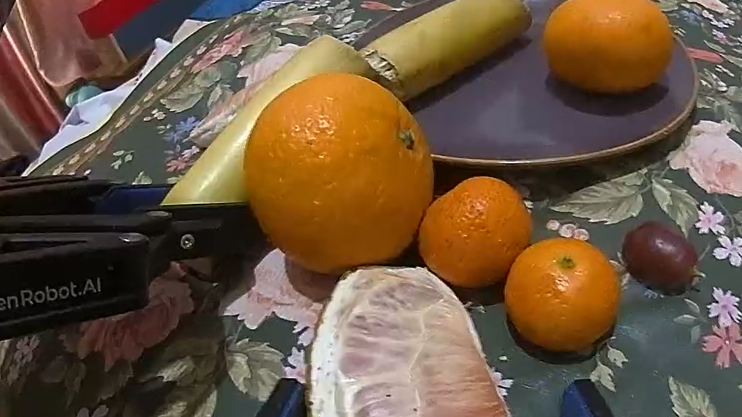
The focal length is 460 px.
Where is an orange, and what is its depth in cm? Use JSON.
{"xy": [337, 159], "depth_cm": 11.9}
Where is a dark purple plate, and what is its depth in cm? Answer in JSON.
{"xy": [504, 112], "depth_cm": 20.4}
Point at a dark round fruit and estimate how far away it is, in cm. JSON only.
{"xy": [660, 258], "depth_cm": 13.1}
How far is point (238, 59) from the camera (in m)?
0.264
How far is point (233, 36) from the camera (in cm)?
29.8
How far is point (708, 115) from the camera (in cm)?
18.2
